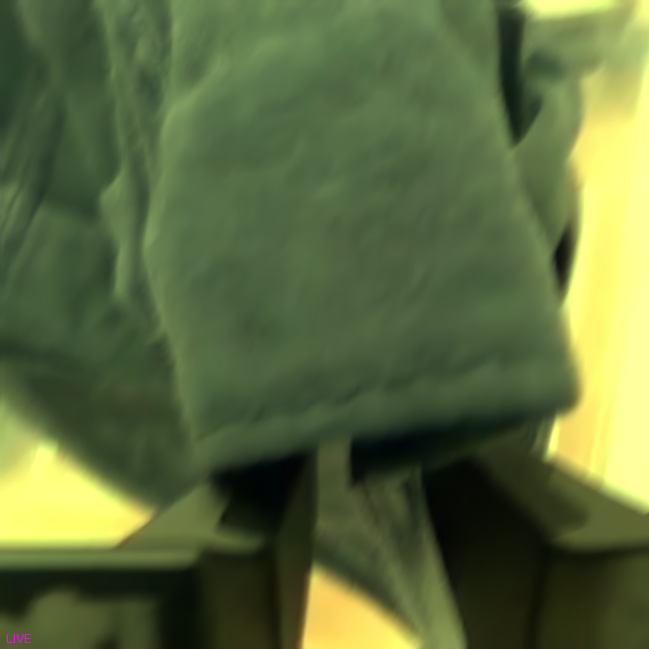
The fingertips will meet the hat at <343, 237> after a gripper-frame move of 0.3 inches to the left, 1.5 inches up and 0.8 inches back.
